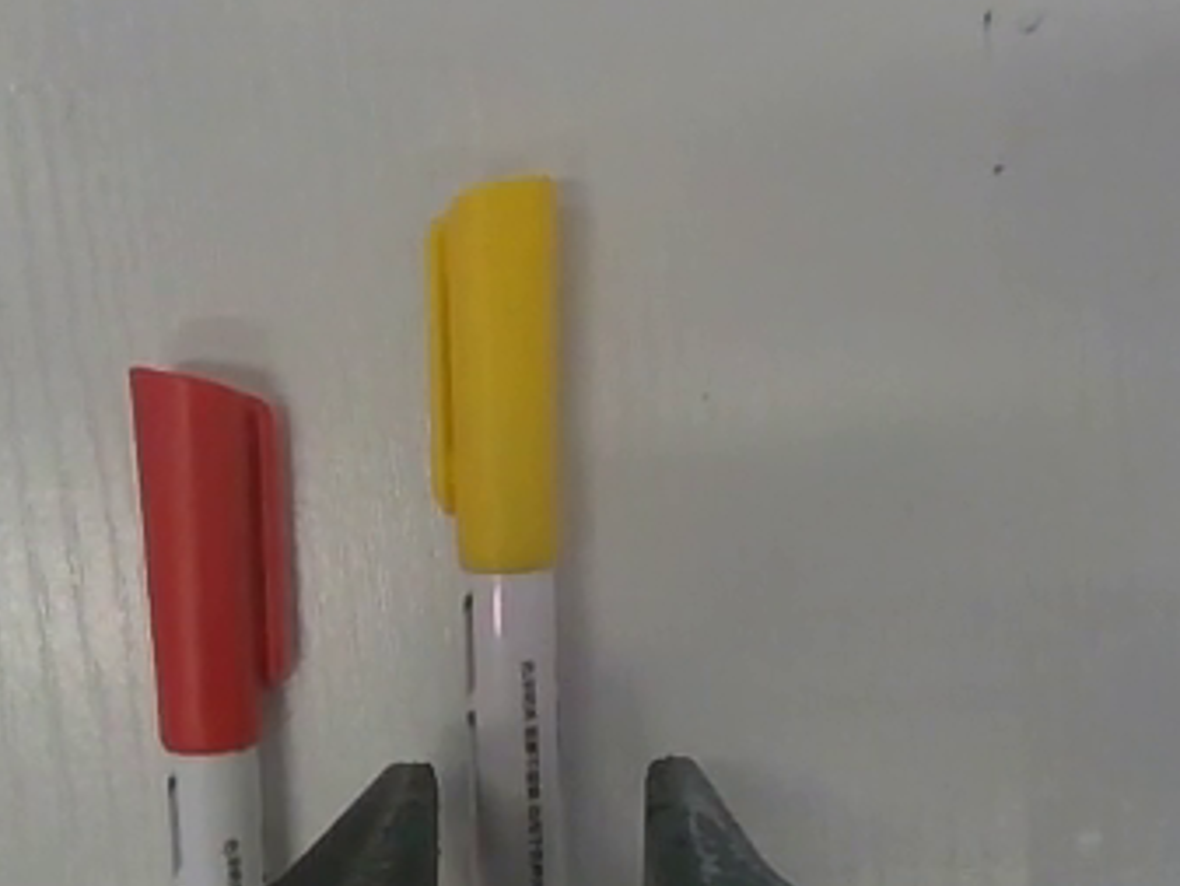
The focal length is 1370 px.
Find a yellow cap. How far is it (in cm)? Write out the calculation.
Location: (495, 246)
Edge pixels: (495, 183), (495, 572)
Size in pixels = 572 - 183 = 389 px
Real size ≈ 4.1 cm
Depth = focal length * real size / size in pixels = 1370 * 4.1 / 389 = 14.4 cm
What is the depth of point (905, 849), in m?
0.160
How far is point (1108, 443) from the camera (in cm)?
15.7
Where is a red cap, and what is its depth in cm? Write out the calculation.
Location: (204, 439)
Edge pixels: (203, 378), (231, 748)
Size in pixels = sqrt((231 - 203)^2 + (748 - 378)^2) = 371 px
Real size ≈ 4.0 cm
Depth = focal length * real size / size in pixels = 1370 * 4.0 / 371 = 14.8 cm
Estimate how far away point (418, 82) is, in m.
0.152
